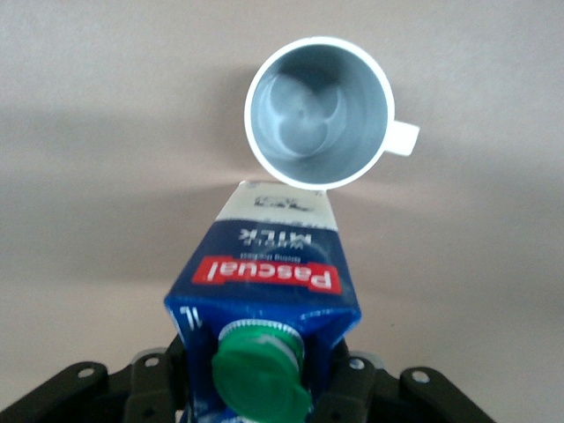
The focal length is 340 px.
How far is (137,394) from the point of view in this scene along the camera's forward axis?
9.2cm

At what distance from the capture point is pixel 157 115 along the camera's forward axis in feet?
0.90

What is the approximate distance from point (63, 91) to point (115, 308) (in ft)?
0.65

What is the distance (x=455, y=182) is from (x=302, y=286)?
9.26 inches

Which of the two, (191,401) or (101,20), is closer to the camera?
(191,401)

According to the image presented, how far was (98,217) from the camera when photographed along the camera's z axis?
0.978ft

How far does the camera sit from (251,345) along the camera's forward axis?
11.0 centimetres

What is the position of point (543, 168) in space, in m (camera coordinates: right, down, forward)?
(0.230, -0.041, 0.301)

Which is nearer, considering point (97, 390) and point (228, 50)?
point (97, 390)

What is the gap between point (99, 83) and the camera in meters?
0.26

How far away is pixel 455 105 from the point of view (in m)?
0.28

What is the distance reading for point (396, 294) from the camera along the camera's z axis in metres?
0.34

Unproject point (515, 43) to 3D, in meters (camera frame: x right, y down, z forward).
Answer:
(0.182, -0.135, 0.267)

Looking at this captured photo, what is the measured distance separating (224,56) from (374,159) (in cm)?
14.9

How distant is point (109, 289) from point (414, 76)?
32.9 centimetres

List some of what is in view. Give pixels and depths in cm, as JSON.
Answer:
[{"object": "milk", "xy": [263, 282], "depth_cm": 12.5}]

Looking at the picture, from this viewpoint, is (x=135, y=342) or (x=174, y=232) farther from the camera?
(x=135, y=342)

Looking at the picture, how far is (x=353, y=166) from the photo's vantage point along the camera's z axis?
8.19 inches
